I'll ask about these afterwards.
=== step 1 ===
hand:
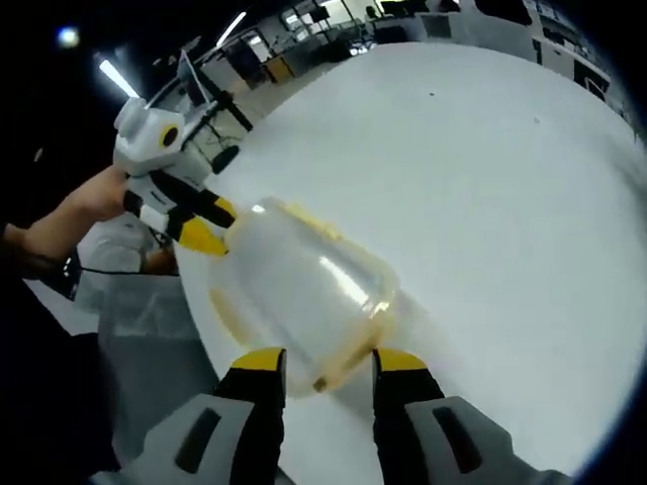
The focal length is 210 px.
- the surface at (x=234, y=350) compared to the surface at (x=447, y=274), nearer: the surface at (x=447, y=274)
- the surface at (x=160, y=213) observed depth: 152 millimetres
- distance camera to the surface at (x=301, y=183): 318 millimetres
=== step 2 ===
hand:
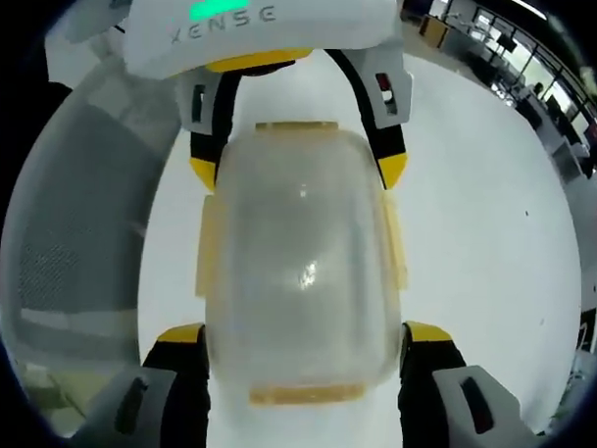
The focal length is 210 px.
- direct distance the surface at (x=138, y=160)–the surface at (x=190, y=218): 129 millimetres
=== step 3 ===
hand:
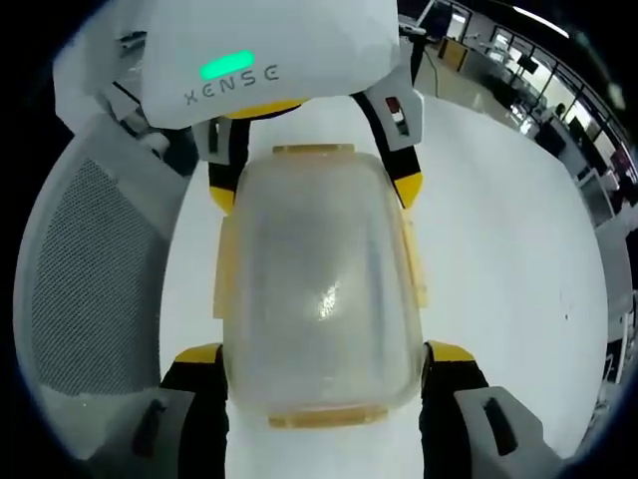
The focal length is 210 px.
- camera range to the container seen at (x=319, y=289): 120 millimetres
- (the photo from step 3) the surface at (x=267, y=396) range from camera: 93 millimetres
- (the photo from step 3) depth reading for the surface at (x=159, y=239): 199 millimetres
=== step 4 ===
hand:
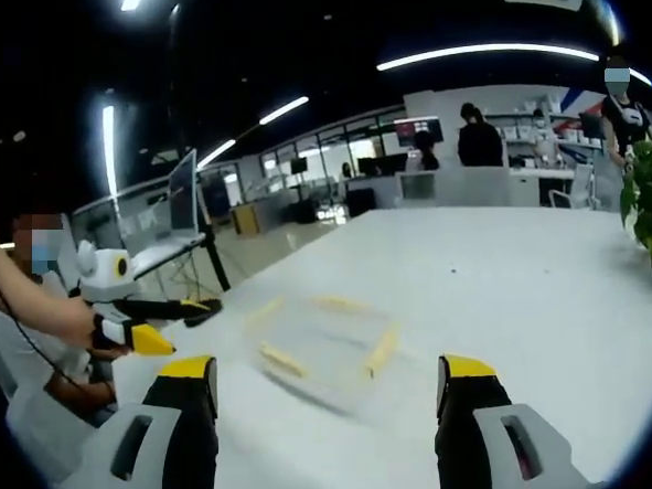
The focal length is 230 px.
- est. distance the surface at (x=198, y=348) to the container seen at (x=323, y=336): 233 millimetres
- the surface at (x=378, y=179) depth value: 4135 millimetres
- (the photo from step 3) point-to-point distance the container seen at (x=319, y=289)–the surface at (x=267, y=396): 70 millimetres
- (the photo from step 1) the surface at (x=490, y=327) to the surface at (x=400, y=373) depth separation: 54 millimetres
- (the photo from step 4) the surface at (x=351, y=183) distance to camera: 4485 millimetres
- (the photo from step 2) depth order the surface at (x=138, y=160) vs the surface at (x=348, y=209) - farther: the surface at (x=138, y=160)
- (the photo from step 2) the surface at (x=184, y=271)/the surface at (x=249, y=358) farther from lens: the surface at (x=184, y=271)
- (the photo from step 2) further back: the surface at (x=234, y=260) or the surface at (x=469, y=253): the surface at (x=469, y=253)
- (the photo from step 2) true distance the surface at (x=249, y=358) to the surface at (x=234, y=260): 61 millimetres
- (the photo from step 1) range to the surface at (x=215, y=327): 268 millimetres
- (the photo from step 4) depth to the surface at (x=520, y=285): 306 millimetres
